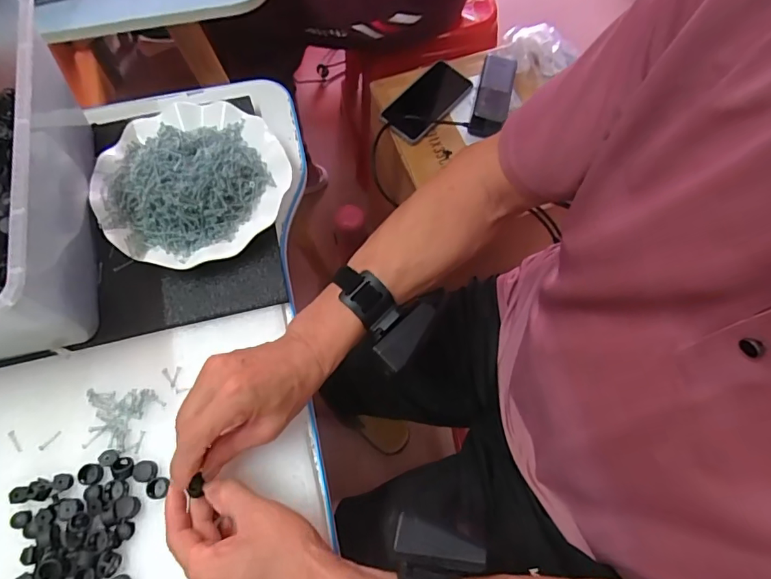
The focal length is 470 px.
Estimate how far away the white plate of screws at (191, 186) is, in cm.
45.9
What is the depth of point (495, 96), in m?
0.739
